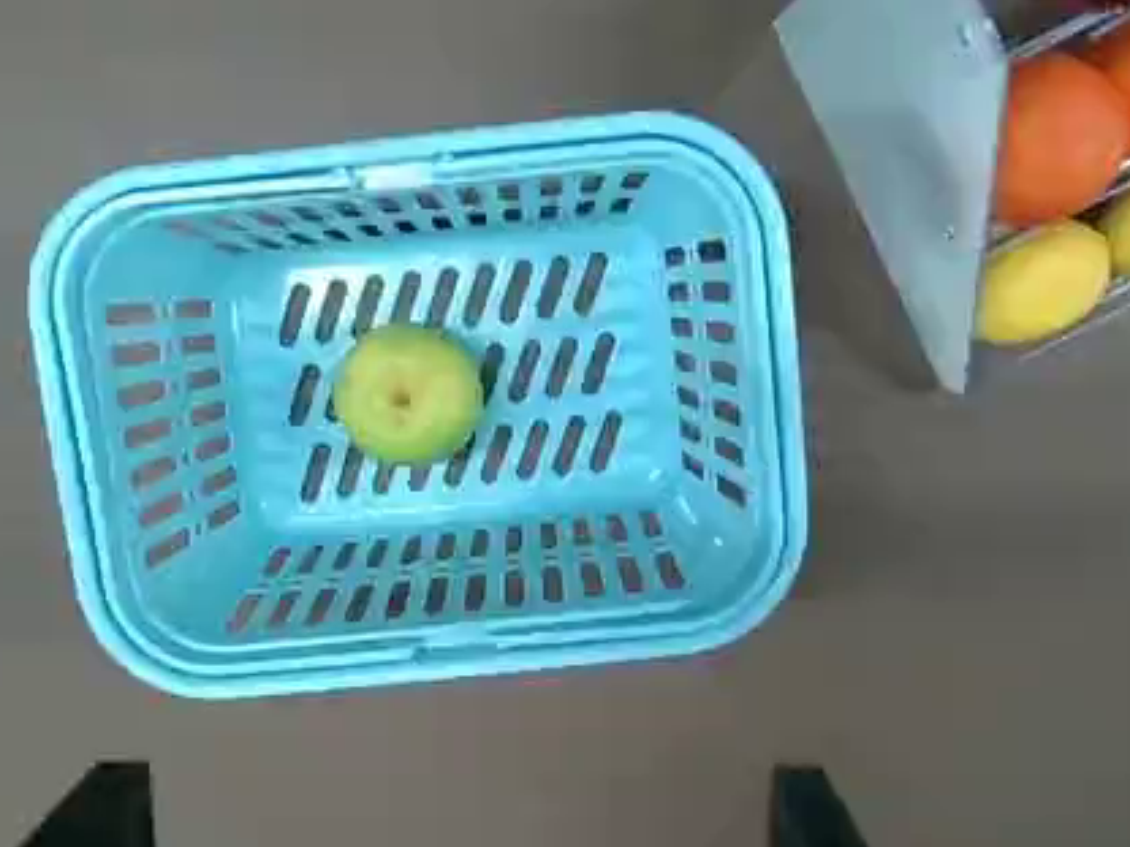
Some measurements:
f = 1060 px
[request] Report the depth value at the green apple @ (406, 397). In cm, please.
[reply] Close to 56.1 cm.
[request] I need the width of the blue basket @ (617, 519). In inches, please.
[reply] Roughly 12.7 in.
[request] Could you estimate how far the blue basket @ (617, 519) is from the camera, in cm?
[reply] 60.9 cm or so.
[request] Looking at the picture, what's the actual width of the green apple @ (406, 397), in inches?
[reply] The green apple @ (406, 397): about 3.1 in.
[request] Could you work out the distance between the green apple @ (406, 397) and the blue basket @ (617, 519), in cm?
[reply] About 14.4 cm.
